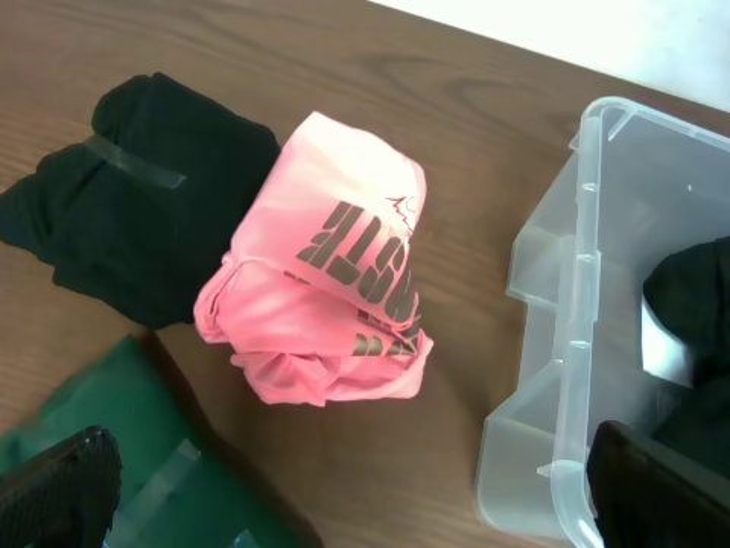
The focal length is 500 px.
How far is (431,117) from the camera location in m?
0.472

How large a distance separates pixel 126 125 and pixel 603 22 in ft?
1.549

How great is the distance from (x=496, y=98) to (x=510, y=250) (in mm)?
180

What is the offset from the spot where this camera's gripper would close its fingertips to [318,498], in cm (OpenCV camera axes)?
(-2.4, 10.2, 20.3)

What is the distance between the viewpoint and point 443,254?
402mm

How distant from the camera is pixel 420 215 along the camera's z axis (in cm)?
41.5

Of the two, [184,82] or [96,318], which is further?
[184,82]

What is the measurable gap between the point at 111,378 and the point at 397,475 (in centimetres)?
18.1

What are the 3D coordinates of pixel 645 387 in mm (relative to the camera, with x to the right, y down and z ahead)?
(207, 84, 372)

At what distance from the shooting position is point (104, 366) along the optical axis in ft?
0.862

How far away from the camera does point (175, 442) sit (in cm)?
25.2

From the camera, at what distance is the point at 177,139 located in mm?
338

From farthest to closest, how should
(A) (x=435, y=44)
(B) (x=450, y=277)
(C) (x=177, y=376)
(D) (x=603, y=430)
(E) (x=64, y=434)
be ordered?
(A) (x=435, y=44) → (B) (x=450, y=277) → (C) (x=177, y=376) → (E) (x=64, y=434) → (D) (x=603, y=430)

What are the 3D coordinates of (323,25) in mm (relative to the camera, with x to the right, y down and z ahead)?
(-43, -253, 500)

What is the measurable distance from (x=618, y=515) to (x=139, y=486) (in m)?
0.221

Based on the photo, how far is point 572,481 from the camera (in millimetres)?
201

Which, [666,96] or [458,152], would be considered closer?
[458,152]

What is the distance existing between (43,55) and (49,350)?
10.51 inches

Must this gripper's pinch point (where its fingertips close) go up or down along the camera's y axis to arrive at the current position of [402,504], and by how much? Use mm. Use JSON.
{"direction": "down", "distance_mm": 110}

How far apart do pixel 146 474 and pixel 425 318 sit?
0.699 feet

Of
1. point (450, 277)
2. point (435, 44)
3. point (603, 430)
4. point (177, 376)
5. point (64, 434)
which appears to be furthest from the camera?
point (435, 44)

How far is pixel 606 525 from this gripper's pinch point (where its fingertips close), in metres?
0.051

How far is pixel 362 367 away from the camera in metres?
0.317

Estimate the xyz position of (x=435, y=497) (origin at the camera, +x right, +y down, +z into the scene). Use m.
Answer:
(0.045, 0.142, 0.315)

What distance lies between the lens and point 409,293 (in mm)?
338

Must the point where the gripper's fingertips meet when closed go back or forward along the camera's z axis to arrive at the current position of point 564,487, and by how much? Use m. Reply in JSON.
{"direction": "forward", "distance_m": 0.107}

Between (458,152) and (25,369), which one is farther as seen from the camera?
(458,152)
